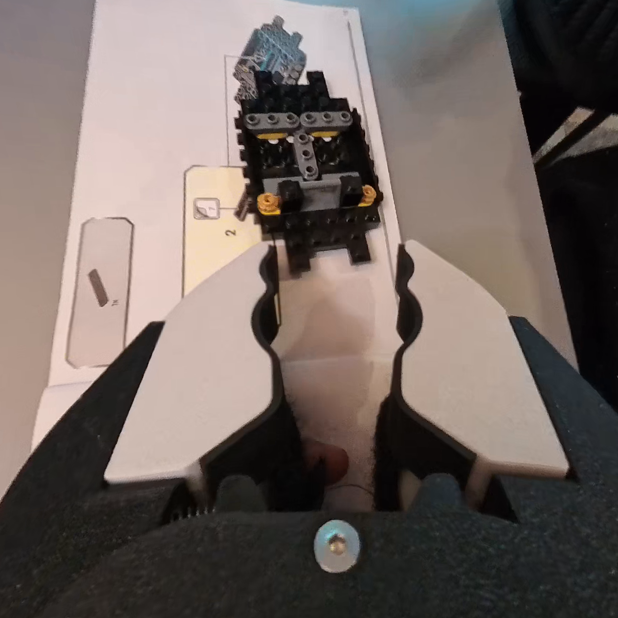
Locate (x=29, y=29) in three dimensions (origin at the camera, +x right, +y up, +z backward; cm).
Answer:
(-12.0, 12.2, -17.0)

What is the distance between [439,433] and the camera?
68 mm

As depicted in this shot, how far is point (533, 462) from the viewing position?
0.06 metres

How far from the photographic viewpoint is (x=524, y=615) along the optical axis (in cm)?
4.5

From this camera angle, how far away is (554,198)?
24.7 centimetres

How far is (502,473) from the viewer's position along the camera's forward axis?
0.06 meters

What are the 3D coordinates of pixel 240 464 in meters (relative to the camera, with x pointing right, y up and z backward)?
(-0.011, -0.026, -0.072)

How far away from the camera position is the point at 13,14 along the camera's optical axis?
0.559ft

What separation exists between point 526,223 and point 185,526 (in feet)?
0.62

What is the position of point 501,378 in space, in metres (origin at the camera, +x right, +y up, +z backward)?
(0.038, -0.013, -0.076)

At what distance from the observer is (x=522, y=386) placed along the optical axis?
0.242ft

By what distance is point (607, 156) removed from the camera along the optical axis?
0.866 ft

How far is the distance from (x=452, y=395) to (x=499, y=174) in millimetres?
160

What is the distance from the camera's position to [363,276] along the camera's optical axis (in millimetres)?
160
